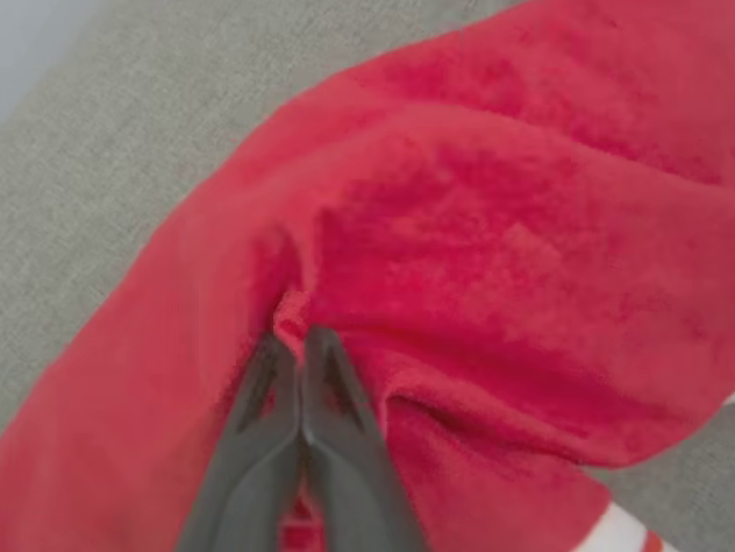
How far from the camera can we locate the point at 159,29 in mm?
234

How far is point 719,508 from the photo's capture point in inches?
6.71

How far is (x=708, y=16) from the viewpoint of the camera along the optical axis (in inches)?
5.47

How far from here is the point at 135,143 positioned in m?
0.22

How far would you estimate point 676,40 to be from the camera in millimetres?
134

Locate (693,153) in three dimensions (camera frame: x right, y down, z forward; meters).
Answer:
(0.073, -0.028, 0.134)

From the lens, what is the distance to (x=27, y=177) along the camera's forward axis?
0.22 metres

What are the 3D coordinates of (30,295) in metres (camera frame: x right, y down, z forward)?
(-0.128, 0.008, 0.205)

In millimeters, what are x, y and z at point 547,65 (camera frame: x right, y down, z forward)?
(40, -47, 128)

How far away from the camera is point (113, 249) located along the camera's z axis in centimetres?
20.5

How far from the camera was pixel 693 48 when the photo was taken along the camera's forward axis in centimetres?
13.4

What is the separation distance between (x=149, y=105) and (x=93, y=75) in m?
0.04

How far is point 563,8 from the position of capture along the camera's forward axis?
5.28 inches
